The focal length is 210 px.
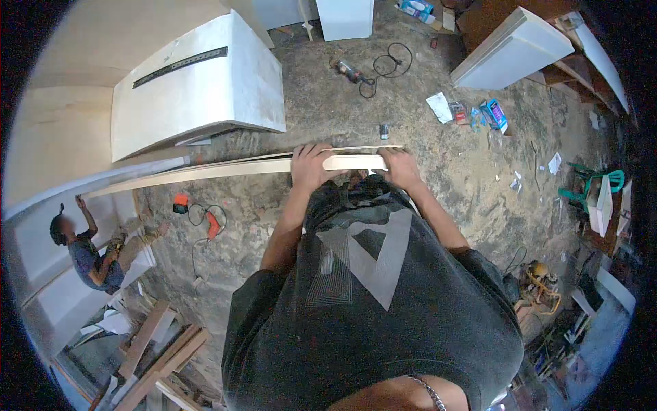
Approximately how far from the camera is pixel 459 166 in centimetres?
125.0

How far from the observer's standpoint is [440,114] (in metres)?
1.164

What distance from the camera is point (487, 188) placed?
124.4 centimetres

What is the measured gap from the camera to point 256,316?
0.879 feet

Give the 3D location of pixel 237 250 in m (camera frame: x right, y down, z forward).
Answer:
(-0.719, 0.347, 1.588)

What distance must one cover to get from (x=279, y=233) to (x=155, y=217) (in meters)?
1.956

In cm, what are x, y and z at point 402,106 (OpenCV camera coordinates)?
(49.5, -65.3, 119.2)

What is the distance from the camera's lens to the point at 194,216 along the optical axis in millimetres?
1543

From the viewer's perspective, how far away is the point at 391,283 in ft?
0.748

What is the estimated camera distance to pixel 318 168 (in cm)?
50.2

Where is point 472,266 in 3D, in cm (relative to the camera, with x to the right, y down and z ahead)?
(25.5, 10.3, 29.2)

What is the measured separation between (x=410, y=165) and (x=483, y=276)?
0.992 ft

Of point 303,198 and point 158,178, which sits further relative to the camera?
point 158,178

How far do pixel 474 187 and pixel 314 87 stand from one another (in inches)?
52.32

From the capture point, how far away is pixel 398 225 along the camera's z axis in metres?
0.352

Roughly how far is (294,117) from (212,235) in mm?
1146

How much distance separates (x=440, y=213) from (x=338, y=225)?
0.764 feet

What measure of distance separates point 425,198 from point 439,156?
101.3 cm

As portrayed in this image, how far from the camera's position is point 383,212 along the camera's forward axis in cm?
40.2
